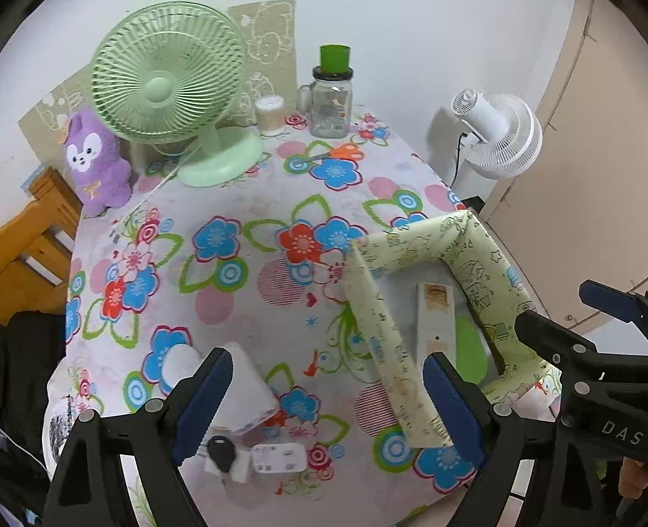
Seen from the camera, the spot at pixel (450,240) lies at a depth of 29.3 centimeters.
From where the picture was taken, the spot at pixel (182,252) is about 34.7 centimeters away.
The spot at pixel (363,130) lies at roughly 50.5 centimeters from the camera.
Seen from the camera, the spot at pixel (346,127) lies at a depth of 46.2 centimeters.
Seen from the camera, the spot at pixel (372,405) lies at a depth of 25.1 centimeters.
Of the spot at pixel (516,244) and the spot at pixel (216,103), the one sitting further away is the spot at pixel (516,244).
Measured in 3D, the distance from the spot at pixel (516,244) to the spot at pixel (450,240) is 123.9 centimeters.
